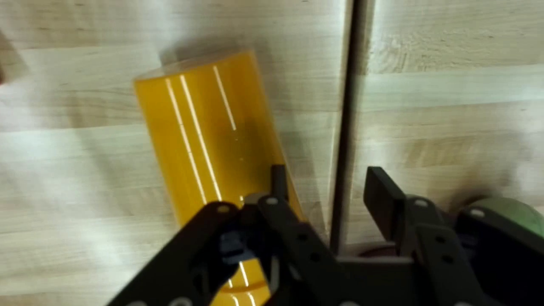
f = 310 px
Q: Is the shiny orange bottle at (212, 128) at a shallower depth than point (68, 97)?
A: Yep
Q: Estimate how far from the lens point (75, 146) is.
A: 224 millimeters
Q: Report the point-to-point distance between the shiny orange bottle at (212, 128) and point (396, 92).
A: 138 millimeters
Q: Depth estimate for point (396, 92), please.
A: 221 millimeters
